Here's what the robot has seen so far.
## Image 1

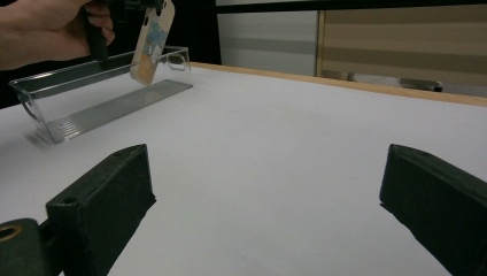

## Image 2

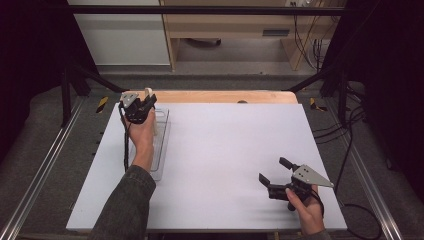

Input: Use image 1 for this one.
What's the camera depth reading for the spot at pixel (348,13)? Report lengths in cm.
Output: 128.3 cm
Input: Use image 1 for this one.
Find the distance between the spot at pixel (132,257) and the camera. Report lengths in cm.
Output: 17.8 cm
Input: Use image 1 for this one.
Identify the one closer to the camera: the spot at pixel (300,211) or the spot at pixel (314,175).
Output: the spot at pixel (300,211)
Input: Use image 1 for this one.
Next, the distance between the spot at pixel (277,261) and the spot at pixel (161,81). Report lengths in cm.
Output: 36.4 cm
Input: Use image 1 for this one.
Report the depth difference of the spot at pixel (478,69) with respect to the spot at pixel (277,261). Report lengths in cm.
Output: 93.0 cm
